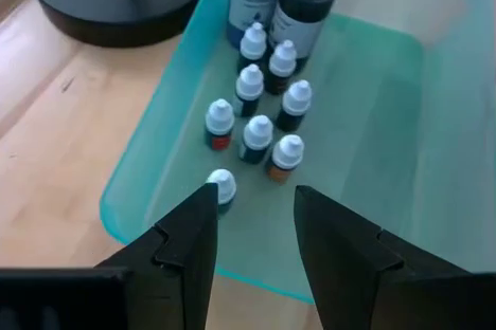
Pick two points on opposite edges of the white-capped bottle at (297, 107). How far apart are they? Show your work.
Actual size ≈ 1.7 cm
Endpoints: (282, 102), (307, 110)
Size in the image = sqrt((307 - 282)^2 + (110 - 102)^2) = 26 px
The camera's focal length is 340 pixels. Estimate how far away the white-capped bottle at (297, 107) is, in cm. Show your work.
Distance from the camera = focal length * actual size / size in the image = 340 * 1.7 / 26 = 22.2 cm
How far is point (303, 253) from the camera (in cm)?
9.7
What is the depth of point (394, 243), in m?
0.068
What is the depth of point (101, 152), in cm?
23.7
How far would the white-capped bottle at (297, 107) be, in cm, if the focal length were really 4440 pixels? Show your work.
Distance from the camera = focal length * actual size / size in the image = 4440 * 1.7 / 26 = 290.3 cm
